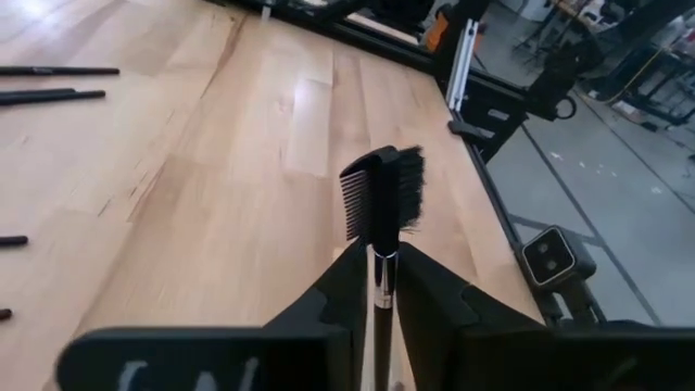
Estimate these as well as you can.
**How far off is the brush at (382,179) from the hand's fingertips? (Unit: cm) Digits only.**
2.7

